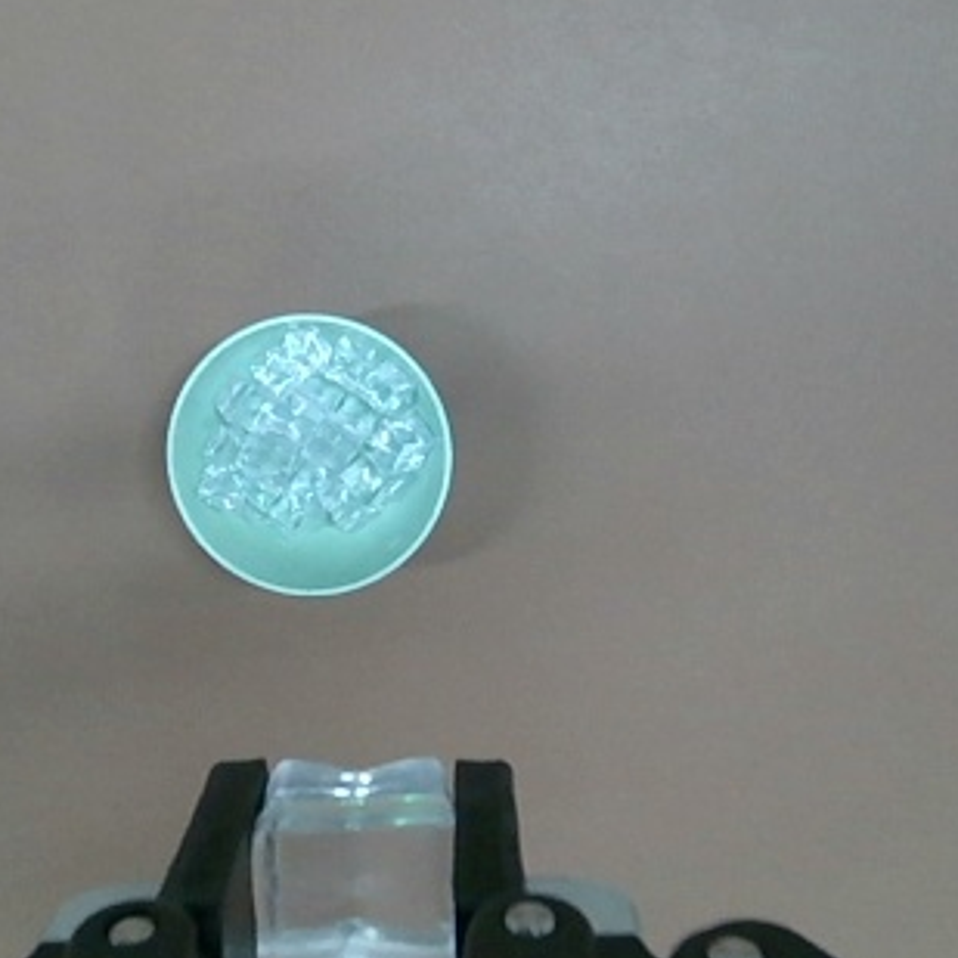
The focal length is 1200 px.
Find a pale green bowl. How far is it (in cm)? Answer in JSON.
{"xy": [317, 562], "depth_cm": 59.0}
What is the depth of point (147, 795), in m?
0.635
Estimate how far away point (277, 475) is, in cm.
58.9
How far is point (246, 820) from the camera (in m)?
0.143
